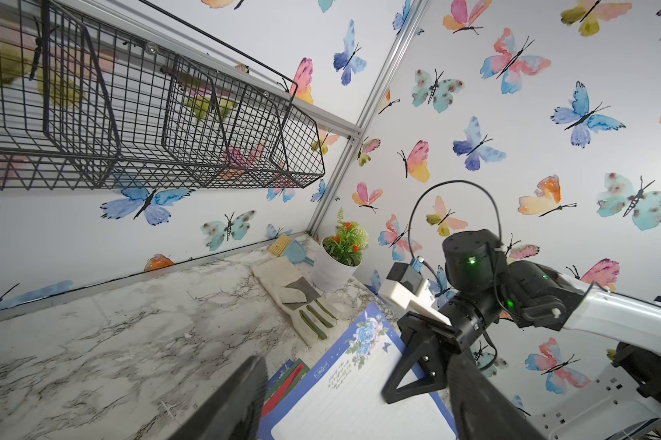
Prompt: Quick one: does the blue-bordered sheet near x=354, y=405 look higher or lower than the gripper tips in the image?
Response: The blue-bordered sheet near x=354, y=405 is lower in the image.

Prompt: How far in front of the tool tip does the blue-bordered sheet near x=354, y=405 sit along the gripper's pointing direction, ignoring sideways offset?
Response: About 8.6 cm, forward only.

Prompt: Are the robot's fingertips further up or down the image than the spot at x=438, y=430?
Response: In the image, the robot's fingertips appear further up.

